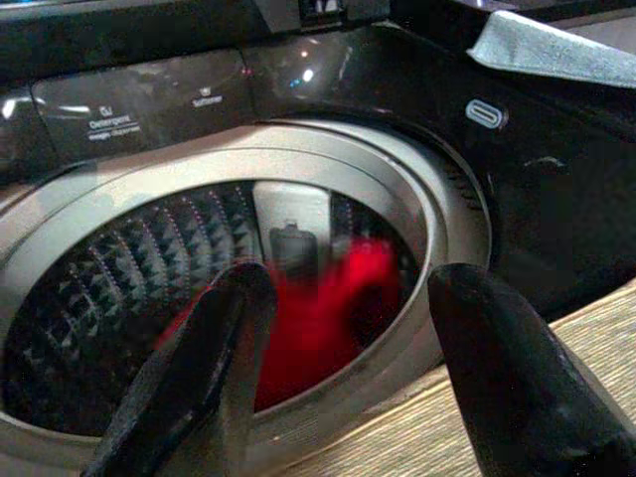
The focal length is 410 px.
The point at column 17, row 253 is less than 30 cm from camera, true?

No.

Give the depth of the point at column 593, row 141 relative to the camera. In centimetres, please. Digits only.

27.0

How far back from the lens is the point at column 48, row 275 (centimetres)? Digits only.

46.8

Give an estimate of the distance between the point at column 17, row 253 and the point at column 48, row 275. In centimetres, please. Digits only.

4.5

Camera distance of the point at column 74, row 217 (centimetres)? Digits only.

45.7

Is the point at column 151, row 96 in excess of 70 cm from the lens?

No.

